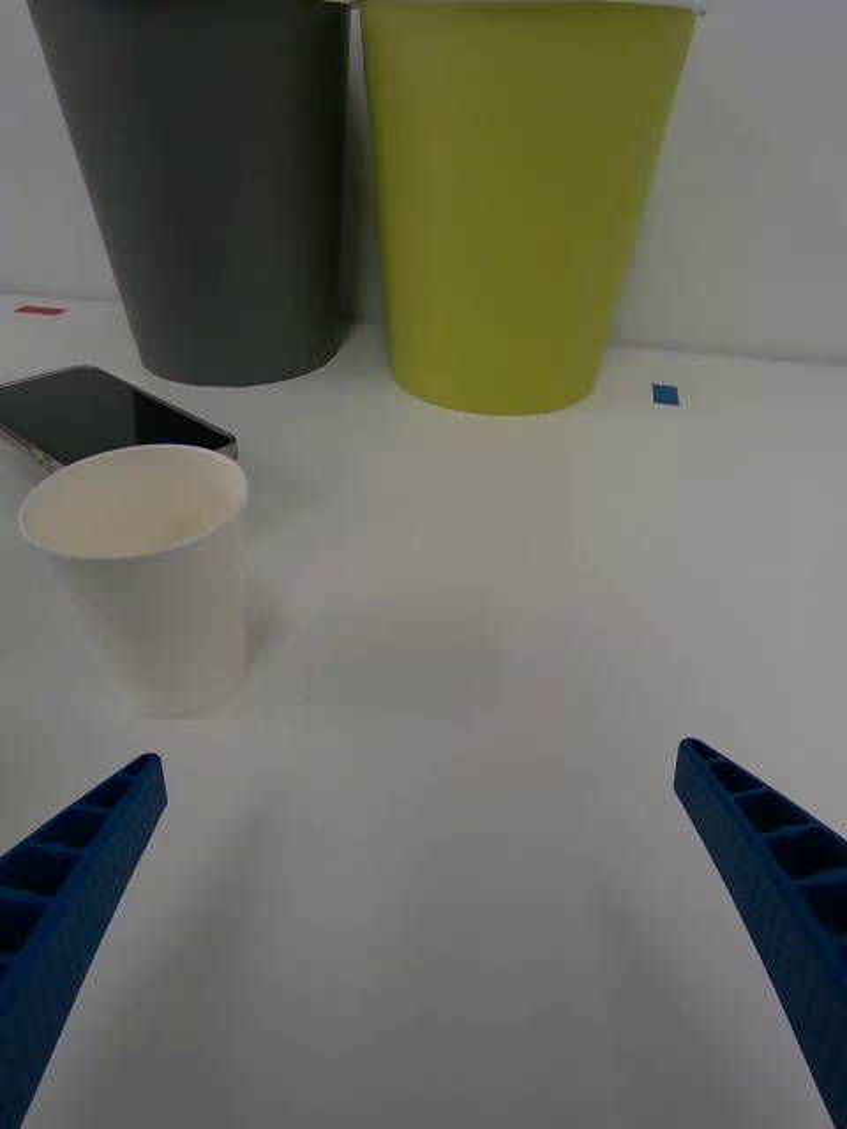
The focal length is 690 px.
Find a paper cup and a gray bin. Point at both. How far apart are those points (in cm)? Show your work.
Paper cup: at (154, 561), depth ≈ 20.7 cm
Gray bin: at (212, 173), depth ≈ 41.3 cm
Gap in the image plane ≈ 24.0 cm
Depth gap = 41.3 - 20.7 = 20.6 cm
Straight-line distance = √(gap in the image plane² + depth gap²) = √(24.0² + 20.6²) = 31.6 cm
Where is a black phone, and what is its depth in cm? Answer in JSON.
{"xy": [53, 420], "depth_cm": 37.3}
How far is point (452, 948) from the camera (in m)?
0.197
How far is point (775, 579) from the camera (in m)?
0.340
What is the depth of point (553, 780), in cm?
24.3
